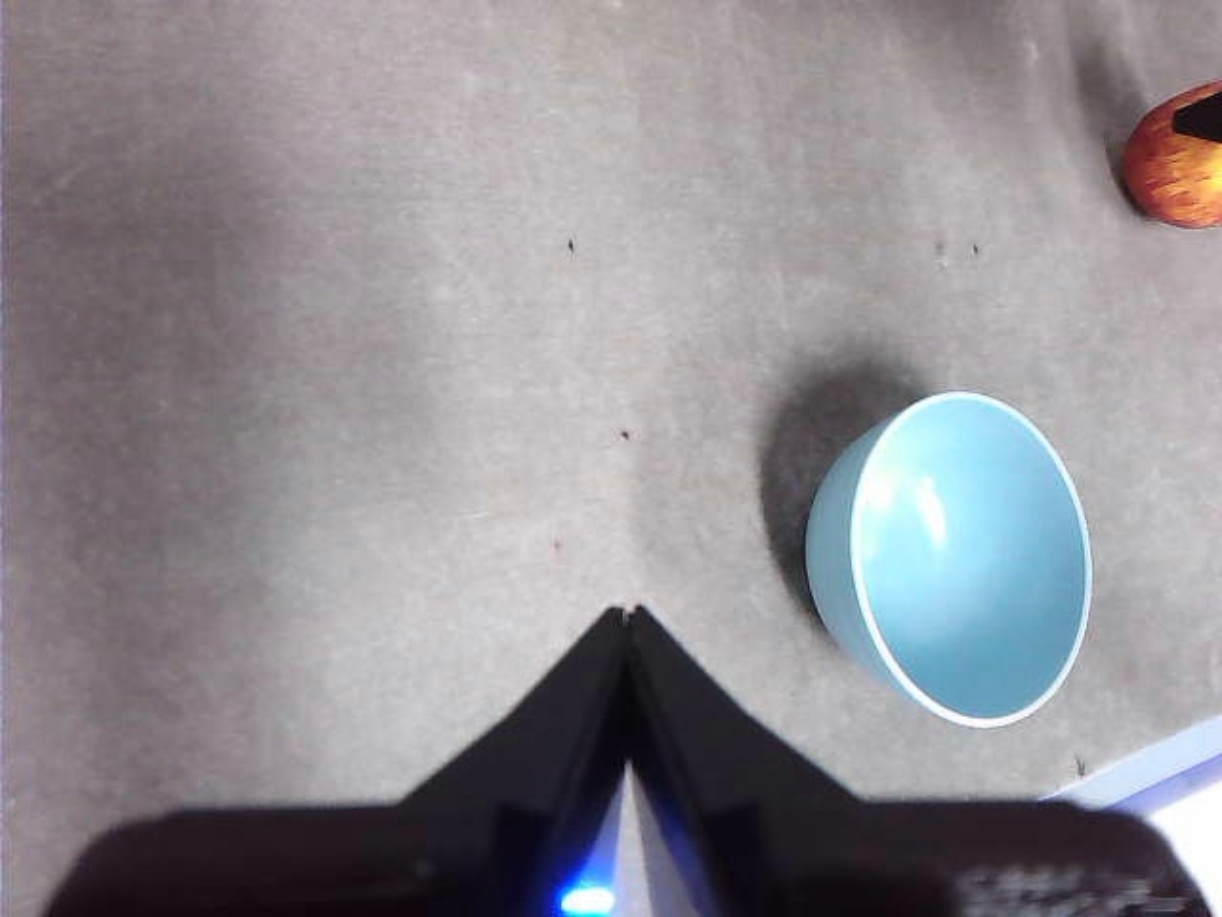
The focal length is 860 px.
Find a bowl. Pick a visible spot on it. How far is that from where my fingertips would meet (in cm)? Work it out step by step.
Where the fingertips would meet: at (632, 668), depth ≈ 12.3 cm
Bowl: at (953, 554), depth ≈ 37.7 cm
Ahead = object depth − fingertip depth = 37.7 − 12.3 = 25.4 cm
Right of the fingertips ≈ 14.1 cm
Down from the fingertips ≈ 1.2 cm
Straight-line distance = √(ahead² + right² + down²) = √(25.4² + 14.1² + 1.2²) = 29.1 cm
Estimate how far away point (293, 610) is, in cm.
26.3
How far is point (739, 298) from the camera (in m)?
0.356
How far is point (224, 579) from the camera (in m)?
0.256
